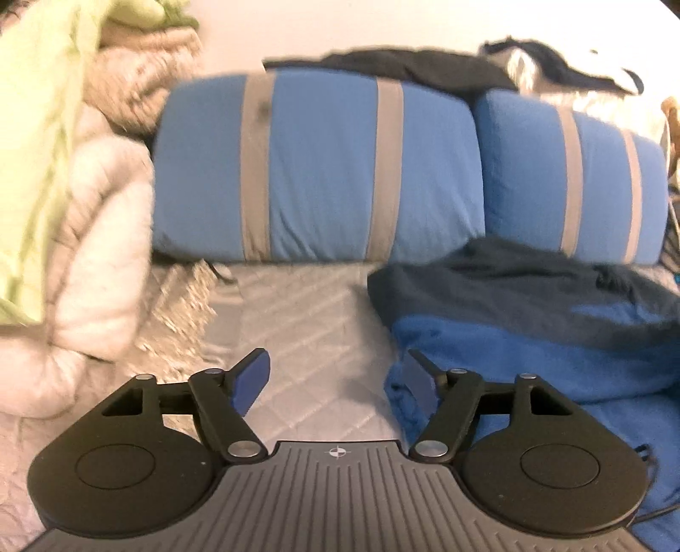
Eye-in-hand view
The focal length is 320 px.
distance camera the gray quilted bed located at [315, 323]
Measure in cm. Tell me briefly.
Close to 41.1 centimeters.
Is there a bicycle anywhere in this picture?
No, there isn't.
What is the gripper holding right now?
Nothing, it's empty.
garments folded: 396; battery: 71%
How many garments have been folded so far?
396 garments
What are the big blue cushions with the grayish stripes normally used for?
They are normally used for leaning back on or resting against.
Is the spot at pixel [348, 377] at less than 20 centimeters from the camera? (Y/N)
N
